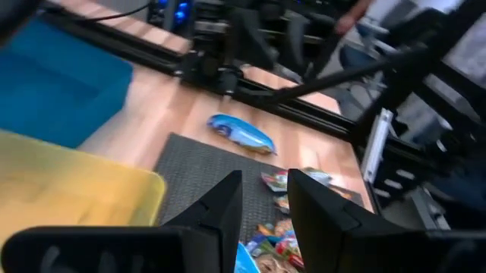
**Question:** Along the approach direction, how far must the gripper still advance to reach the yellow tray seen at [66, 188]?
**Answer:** 14.2 centimetres

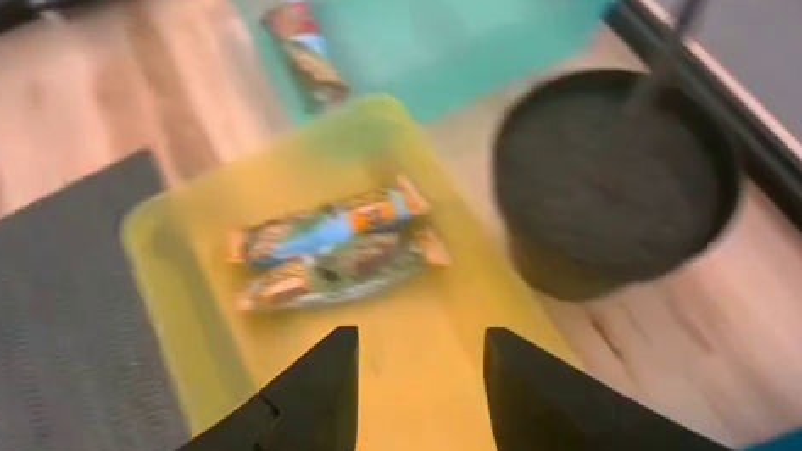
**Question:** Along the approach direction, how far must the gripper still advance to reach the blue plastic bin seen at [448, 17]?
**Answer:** 40.0 centimetres

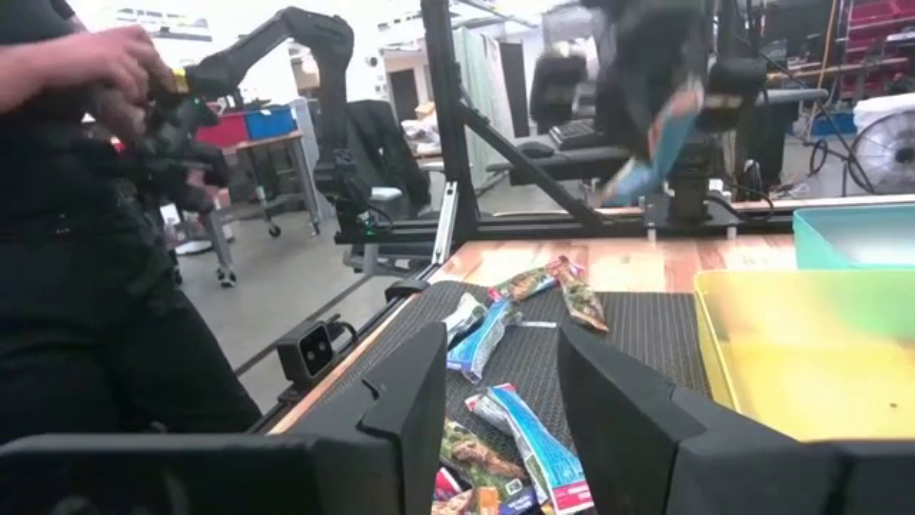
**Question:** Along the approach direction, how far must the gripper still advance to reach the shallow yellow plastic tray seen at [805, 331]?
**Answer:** 25.5 centimetres

